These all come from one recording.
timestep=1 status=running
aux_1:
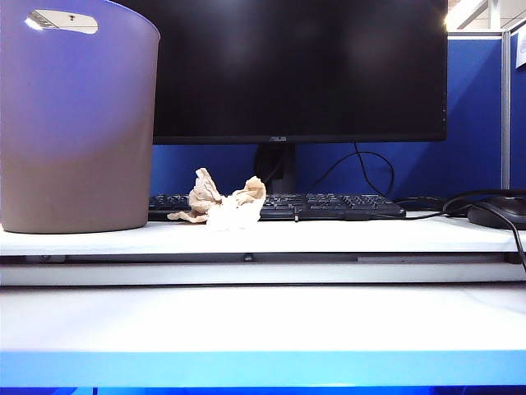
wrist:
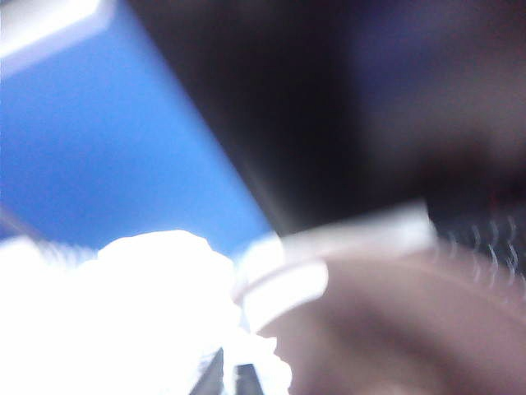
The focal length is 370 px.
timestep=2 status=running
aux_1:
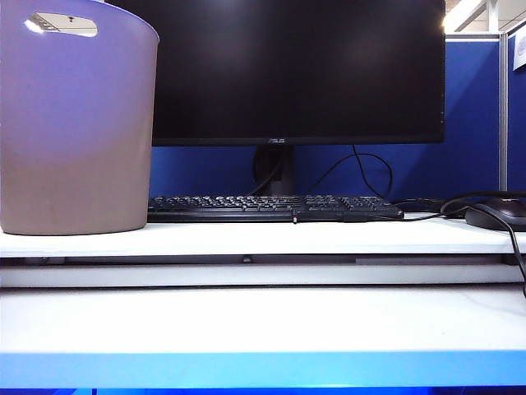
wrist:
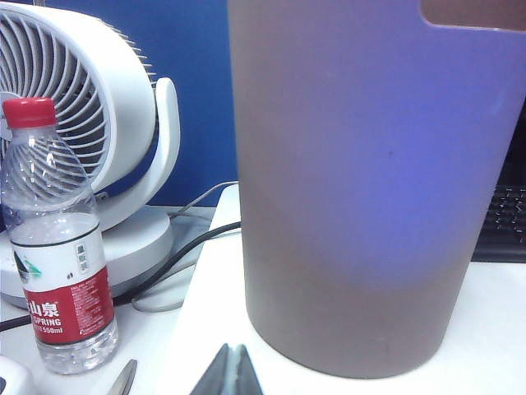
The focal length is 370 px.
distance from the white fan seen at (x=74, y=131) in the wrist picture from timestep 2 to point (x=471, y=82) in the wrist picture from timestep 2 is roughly 0.34 m
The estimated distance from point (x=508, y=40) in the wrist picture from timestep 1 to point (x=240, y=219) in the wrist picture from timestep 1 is 0.40 m.
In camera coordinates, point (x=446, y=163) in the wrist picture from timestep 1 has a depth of 0.33 m.
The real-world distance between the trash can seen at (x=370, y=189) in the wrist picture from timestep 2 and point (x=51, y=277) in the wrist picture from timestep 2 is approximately 0.25 m.
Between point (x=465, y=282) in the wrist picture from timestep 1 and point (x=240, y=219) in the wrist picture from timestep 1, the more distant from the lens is point (x=240, y=219) in the wrist picture from timestep 1.
